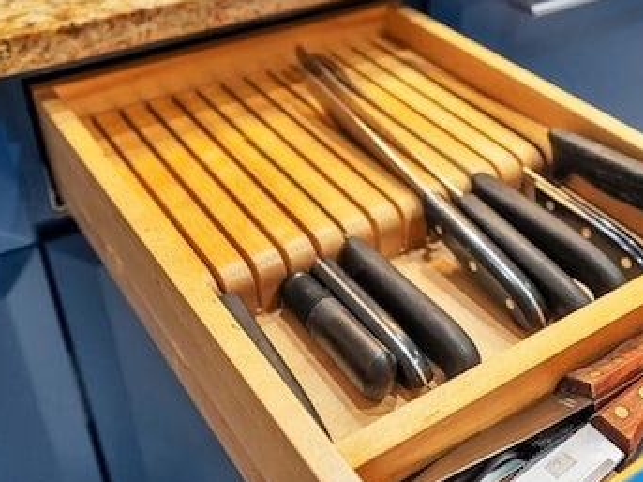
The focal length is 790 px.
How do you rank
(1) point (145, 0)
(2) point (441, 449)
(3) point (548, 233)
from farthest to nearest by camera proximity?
1. (1) point (145, 0)
2. (3) point (548, 233)
3. (2) point (441, 449)

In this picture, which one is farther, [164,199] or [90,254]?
[90,254]

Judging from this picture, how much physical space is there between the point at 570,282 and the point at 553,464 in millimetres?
129

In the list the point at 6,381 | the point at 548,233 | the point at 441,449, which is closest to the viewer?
the point at 441,449

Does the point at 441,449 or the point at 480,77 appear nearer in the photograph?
the point at 441,449

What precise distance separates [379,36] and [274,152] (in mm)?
222

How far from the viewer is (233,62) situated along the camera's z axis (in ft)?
2.36

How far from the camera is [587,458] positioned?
389 millimetres

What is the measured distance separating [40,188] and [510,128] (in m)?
0.39

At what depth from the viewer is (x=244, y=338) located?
0.41 m

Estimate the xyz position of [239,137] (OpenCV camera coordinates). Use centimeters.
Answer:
(-7, -8, 64)

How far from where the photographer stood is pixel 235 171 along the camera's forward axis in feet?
1.97

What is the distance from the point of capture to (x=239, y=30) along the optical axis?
2.38 feet

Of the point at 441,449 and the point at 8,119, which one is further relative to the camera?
the point at 8,119

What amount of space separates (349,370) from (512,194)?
0.59 ft

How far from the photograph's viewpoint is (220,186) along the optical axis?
59 cm

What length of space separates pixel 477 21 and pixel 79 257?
453mm

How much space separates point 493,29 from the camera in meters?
0.82

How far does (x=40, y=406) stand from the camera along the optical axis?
774mm

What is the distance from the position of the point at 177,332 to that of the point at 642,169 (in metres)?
0.32

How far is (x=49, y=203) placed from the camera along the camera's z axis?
68 cm

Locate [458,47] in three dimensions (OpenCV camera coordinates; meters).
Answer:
(0.12, -0.17, 0.69)

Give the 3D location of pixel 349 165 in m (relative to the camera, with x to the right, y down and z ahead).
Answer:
(0.02, -0.06, 0.61)
